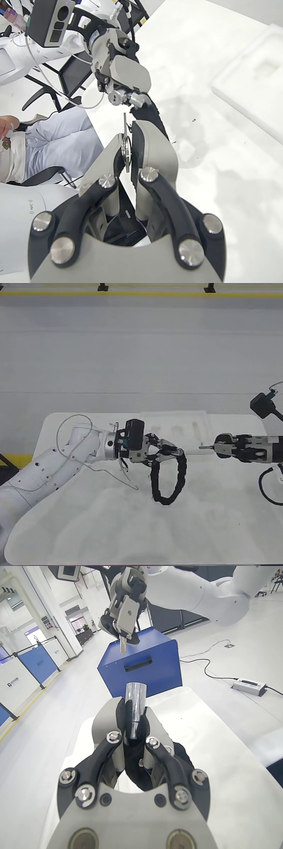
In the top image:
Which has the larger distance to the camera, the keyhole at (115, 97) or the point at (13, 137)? The point at (13, 137) is the more distant one.
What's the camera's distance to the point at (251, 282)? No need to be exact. Roughly 339 mm from the viewpoint.
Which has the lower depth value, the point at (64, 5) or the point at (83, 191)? The point at (83, 191) is closest.
